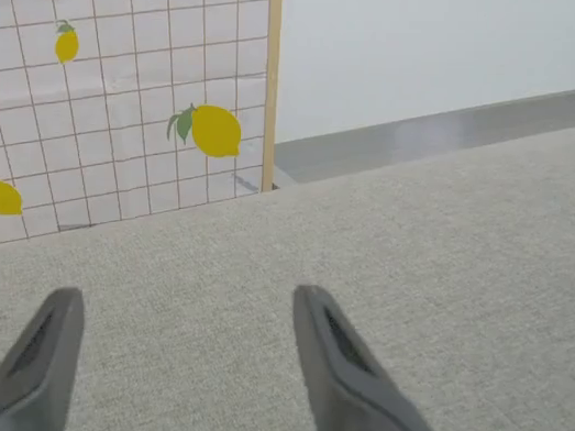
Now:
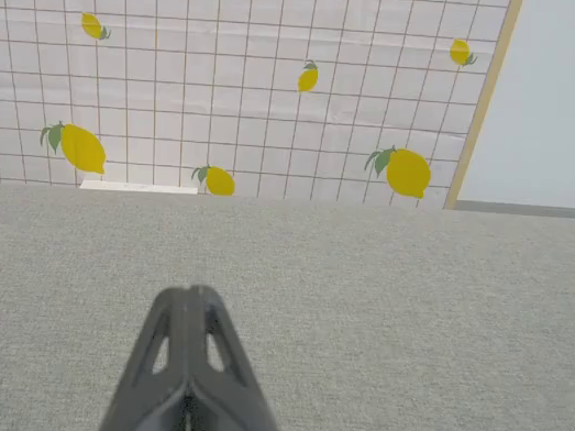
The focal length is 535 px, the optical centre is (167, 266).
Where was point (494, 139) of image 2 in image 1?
[292, 70]
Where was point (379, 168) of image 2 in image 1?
[184, 133]
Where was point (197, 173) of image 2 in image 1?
out of view
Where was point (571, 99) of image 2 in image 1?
[355, 11]
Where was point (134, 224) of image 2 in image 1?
out of view
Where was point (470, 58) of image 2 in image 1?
out of view
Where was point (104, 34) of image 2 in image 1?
out of view
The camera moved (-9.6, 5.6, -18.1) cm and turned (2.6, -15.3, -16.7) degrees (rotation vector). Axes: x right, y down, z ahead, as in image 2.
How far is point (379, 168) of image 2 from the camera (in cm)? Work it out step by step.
In image 1: (184, 133)
Lens distortion: small
Without the rotation = (184, 133) rotated by (-2.6, 15.3, 16.7) degrees = (365, 184)
Parallax in y = 184 - 168 = 16 px
Pixels from centre = 184 - 266 = -82 px
Depth = (focal length * move down - pixels from centre * move ahead) / parallax = (535 * 5.6 - (-82) * (-18.1)) / 16 = (2996 - 1484.2) / 16 = 1511.8 / 16 = 94.5 cm
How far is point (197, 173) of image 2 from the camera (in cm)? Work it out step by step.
In image 1: out of view, so can't triangulate
Depth by eye ~ 99.2 cm
